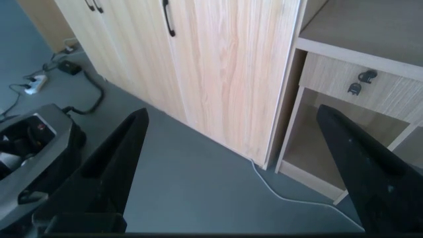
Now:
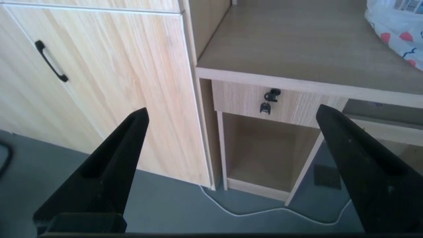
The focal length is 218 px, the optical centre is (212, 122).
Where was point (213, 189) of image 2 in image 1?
[264, 168]
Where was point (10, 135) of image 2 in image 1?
[102, 81]
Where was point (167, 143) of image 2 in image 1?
[239, 110]
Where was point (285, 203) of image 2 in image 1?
[334, 202]
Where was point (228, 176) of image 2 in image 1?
[283, 158]
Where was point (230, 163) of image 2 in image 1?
[288, 147]
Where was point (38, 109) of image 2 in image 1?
[136, 59]
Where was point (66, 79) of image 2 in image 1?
[173, 34]
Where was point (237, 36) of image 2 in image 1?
[341, 17]
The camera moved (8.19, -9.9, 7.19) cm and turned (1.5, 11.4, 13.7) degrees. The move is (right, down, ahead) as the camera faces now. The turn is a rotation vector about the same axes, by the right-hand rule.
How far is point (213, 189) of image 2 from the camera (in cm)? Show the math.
Match in image 1: (264, 168)
Lens distortion: small
With the camera's turn undone = (264, 168) rotated by (-1.5, -11.4, -13.7) degrees = (230, 164)
Disparity in y = 164 - 189 = -25 px
Pixels from centre = 164 - 122 = 42 px
Depth = (focal length × move down - pixels from centre × move ahead) / disparity = (218 × (-9.9) - 42 × 7.19) / (-25) = (-2158.2 - 301.98) / (-25) = -2460.18 / (-25) = 98.4 cm
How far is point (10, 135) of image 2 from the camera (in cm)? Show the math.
Match in image 1: (102, 81)
Lens distortion: too large to triangulate
Depth by eye ≈ 115.2 cm
